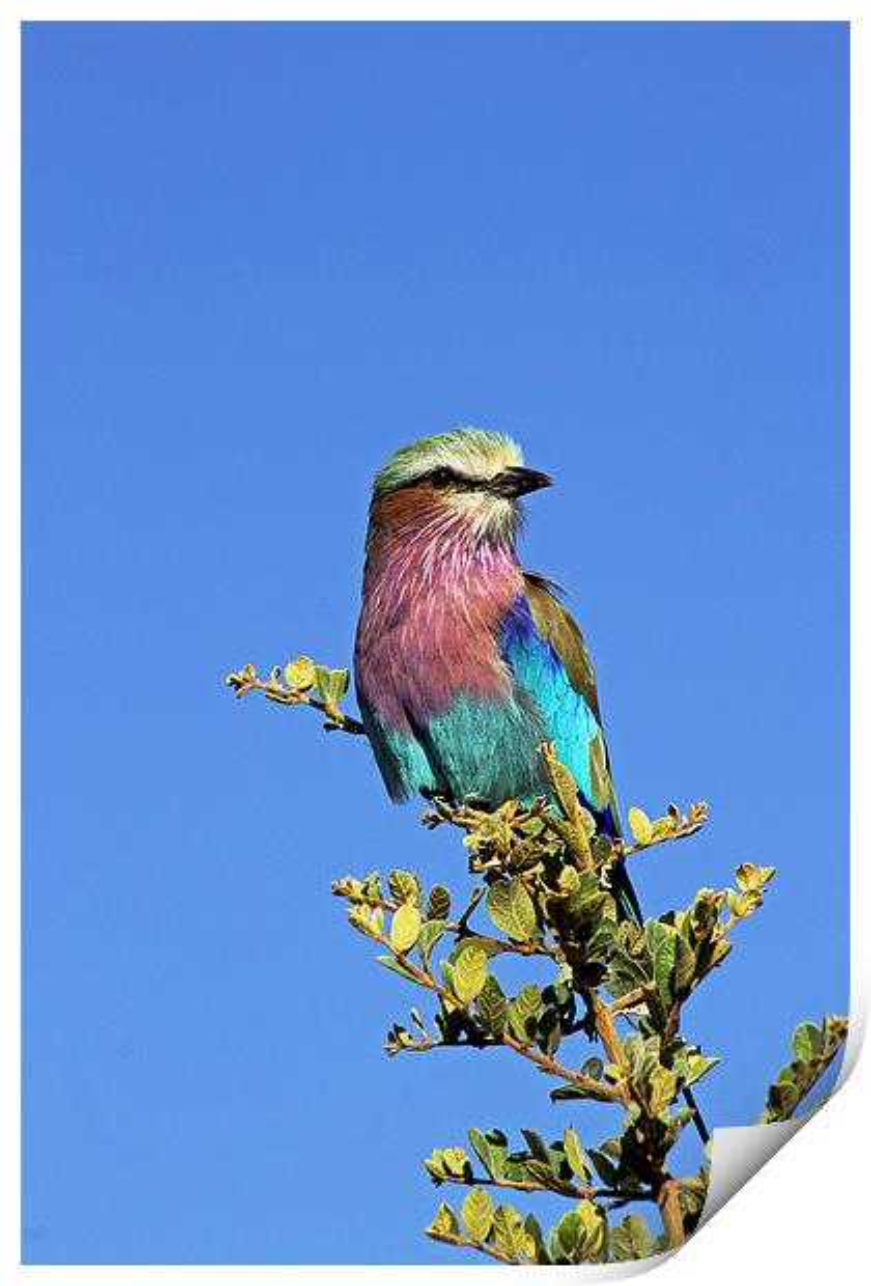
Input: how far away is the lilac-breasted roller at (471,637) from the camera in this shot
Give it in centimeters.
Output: Approx. 113.0 centimeters.
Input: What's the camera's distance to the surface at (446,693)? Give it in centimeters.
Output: Approx. 111.9 centimeters.
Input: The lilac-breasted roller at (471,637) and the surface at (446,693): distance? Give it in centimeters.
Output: Approx. 2.8 centimeters.
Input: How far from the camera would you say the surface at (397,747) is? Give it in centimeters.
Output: Approx. 112.1 centimeters.
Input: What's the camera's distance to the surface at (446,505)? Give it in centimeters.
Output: Approx. 113.3 centimeters.
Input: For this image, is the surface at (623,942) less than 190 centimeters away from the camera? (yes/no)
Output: Yes.
